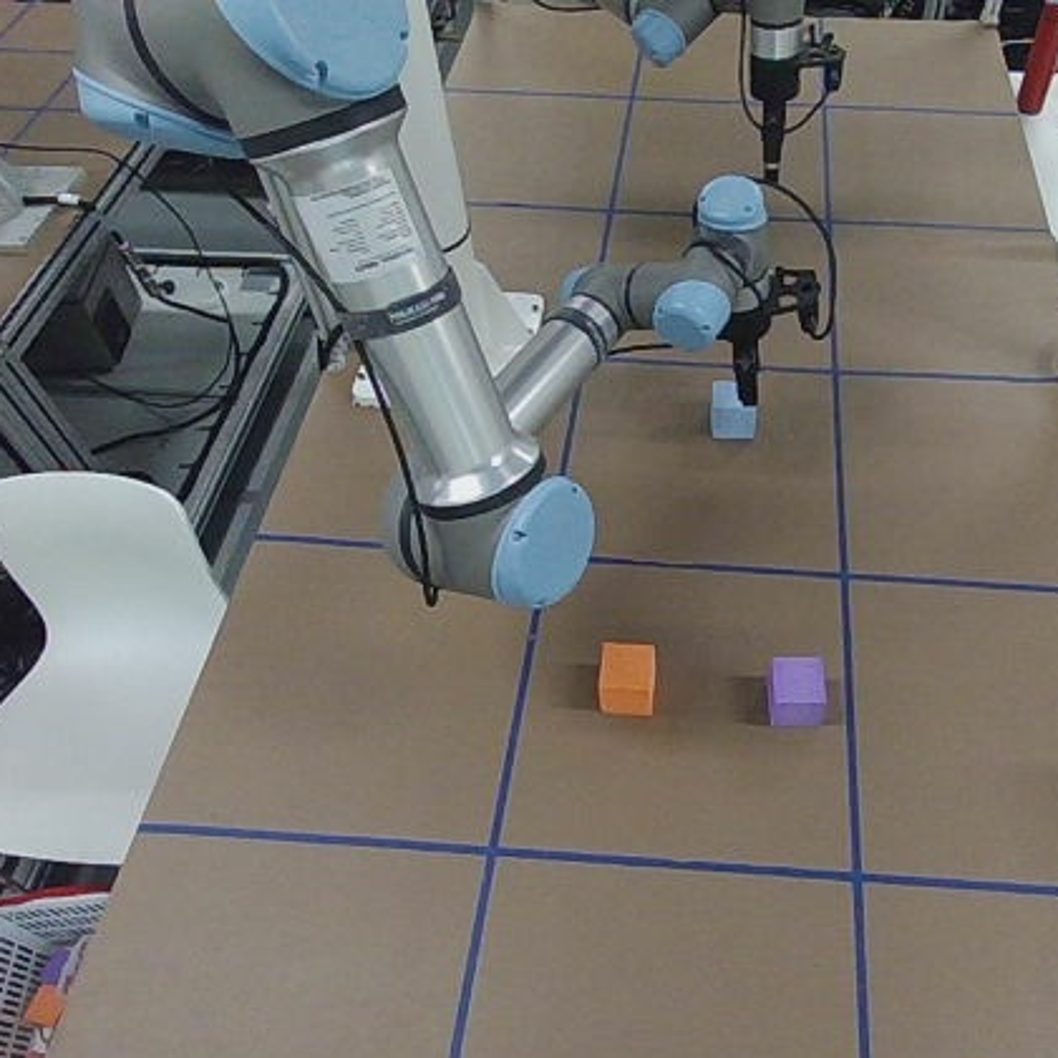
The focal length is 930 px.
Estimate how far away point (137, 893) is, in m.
0.994
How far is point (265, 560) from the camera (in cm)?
123.9
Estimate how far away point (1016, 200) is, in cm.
172.9
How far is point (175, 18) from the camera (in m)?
0.575
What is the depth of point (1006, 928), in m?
0.974
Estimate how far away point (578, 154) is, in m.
1.809
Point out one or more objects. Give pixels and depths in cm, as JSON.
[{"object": "red cylinder bottle", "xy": [1051, 39], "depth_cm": 197.0}]
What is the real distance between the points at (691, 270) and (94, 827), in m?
1.233
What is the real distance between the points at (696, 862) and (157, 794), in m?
0.618
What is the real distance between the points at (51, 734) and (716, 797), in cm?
117.2
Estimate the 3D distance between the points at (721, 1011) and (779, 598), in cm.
50.9
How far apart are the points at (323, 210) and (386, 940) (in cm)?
70.7
